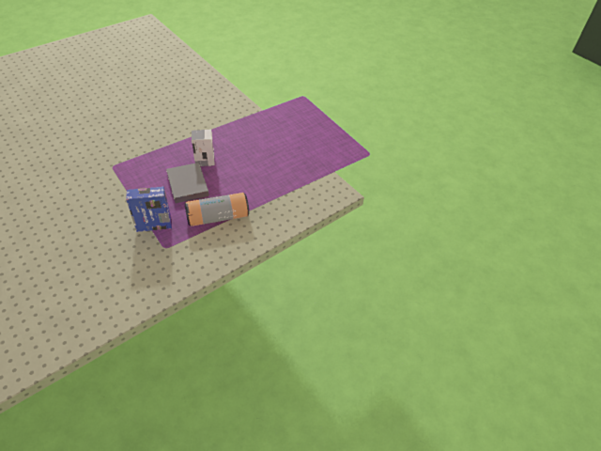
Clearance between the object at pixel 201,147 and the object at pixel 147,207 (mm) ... 175 mm
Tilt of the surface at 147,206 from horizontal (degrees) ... 90°
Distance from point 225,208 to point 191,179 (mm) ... 148 mm
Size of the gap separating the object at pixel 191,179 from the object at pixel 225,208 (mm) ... 40 mm
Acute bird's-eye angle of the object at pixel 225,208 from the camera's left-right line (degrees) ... 15°
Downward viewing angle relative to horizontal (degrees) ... 49°
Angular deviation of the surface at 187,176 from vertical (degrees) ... 90°
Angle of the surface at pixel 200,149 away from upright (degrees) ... 0°
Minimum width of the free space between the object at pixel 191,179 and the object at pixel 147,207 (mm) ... 47 mm
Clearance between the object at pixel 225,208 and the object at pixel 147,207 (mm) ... 33 mm
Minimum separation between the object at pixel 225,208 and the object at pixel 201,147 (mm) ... 144 mm
